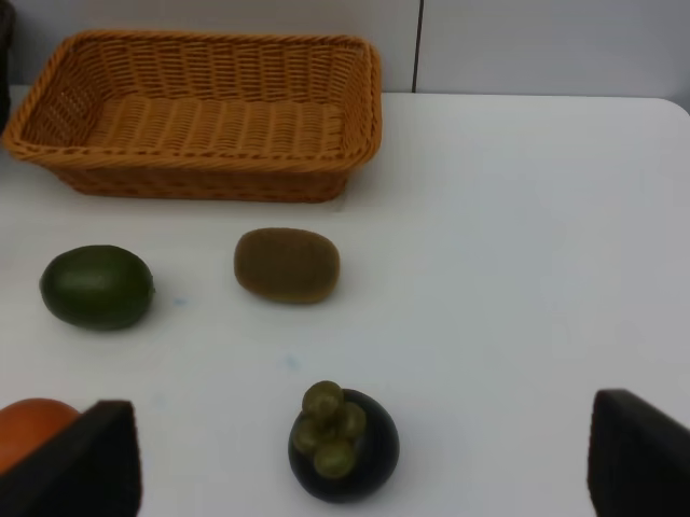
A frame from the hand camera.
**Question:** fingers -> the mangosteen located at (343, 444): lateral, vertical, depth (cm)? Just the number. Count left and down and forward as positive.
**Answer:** +0.5, +14.7, +18.4

